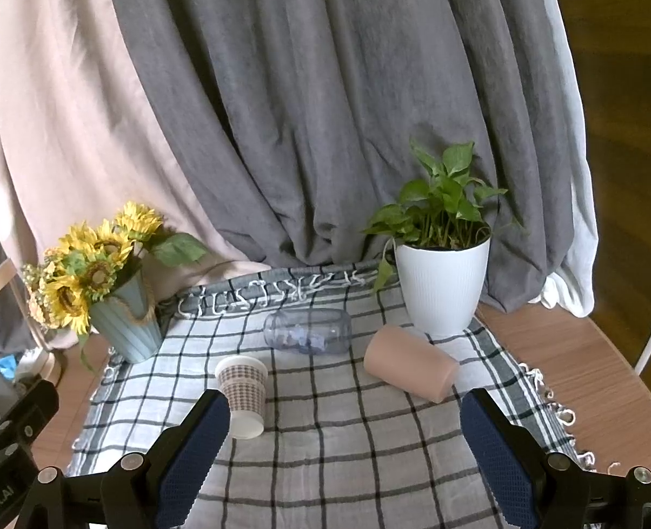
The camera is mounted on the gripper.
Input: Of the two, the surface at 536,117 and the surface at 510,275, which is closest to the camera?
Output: The surface at 536,117.
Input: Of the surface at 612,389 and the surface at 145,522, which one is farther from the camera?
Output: The surface at 612,389.
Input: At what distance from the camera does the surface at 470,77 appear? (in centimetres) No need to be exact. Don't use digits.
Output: Forty centimetres.
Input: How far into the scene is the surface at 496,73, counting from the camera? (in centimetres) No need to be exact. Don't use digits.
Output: Thirty-five centimetres.
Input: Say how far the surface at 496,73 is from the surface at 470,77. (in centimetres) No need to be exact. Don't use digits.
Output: Five centimetres.
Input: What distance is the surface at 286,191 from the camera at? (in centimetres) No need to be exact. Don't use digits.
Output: Fifty-seven centimetres.
